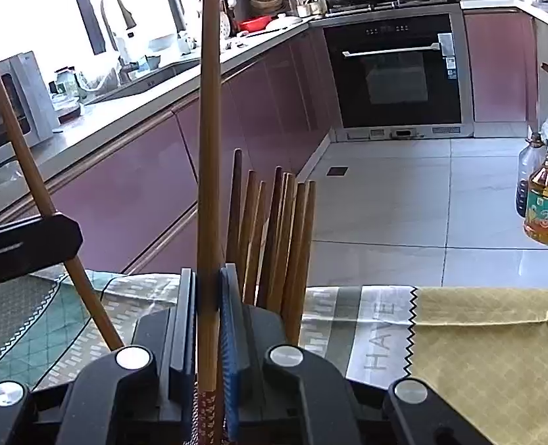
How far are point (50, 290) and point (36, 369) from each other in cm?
14.0

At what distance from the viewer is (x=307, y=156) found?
2.197 meters

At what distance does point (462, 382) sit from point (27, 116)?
102.6 cm

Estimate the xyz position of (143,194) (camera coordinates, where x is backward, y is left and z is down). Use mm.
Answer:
(-1064, 355, -75)

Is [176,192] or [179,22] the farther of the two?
[179,22]

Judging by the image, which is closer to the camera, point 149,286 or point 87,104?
point 149,286

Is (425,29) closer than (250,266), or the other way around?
(250,266)

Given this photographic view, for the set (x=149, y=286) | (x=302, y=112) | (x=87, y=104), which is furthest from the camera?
(x=302, y=112)

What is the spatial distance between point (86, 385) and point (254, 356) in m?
0.036

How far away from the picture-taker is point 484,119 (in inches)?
81.71

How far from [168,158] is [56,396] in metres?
1.138

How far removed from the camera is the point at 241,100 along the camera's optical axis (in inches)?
60.37

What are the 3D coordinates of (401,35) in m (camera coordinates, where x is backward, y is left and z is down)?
(-2.000, -0.747, -1.002)

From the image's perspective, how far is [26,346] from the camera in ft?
1.315

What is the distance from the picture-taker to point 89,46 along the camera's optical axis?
1.604 meters

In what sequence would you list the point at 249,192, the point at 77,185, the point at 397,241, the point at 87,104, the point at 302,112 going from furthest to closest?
the point at 302,112 > the point at 397,241 > the point at 87,104 > the point at 77,185 > the point at 249,192

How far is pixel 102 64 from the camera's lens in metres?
1.446

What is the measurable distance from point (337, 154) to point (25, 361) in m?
2.200

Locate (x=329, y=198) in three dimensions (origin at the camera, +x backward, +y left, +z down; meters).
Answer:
(-1.994, -0.275, -0.113)

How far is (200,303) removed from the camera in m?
0.113

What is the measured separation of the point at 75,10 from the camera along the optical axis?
1501mm

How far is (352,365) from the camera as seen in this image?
320 millimetres

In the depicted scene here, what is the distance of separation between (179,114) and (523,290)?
1085 mm
